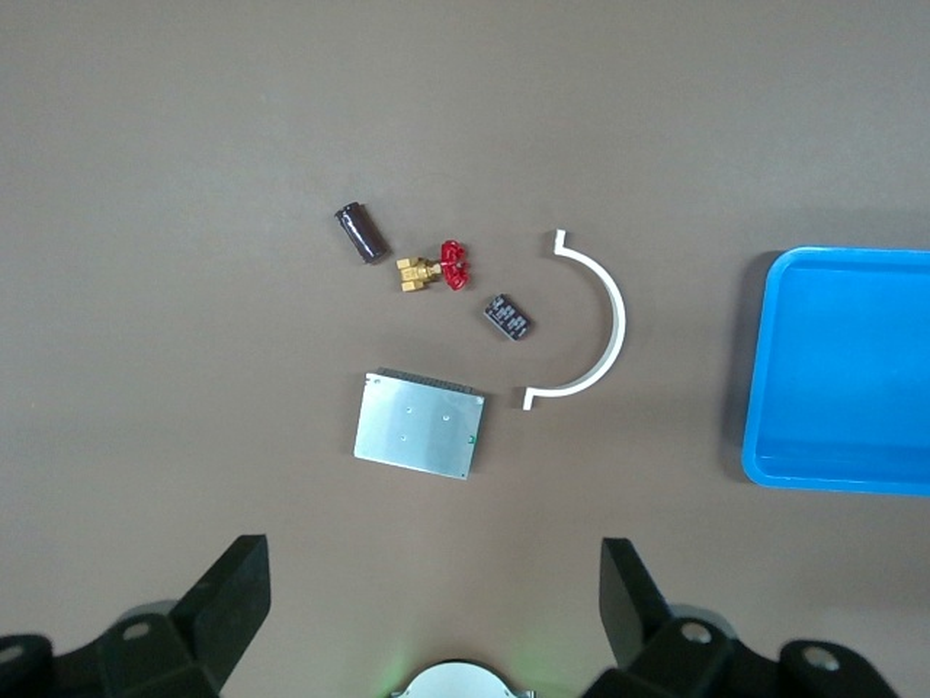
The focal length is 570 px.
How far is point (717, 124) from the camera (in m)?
0.581
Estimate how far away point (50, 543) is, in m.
0.703
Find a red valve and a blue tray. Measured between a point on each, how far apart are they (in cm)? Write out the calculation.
Red valve: pixel (454, 262), depth ≈ 57.8 cm
Blue tray: pixel (837, 420), depth ≈ 63.1 cm
Offset across the image ≈ 46.4 cm
Depth offset = 63.1 - 57.8 = 5.3 cm
Distance = sqrt(offset across the image^2 + depth offset^2) = sqrt(46.4^2 + 5.3^2) = 46.7 cm
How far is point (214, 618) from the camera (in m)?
0.120
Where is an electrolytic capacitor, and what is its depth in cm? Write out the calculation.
Location: (353, 217)
Opposite edges: (346, 206), (380, 258)
Apparent size = sqrt((380 - 346)^2 + (258 - 206)^2) = 62 px
True size ≈ 6.5 cm
Depth = focal length * true size / apparent size = 570 * 6.5 / 62 = 59.8 cm
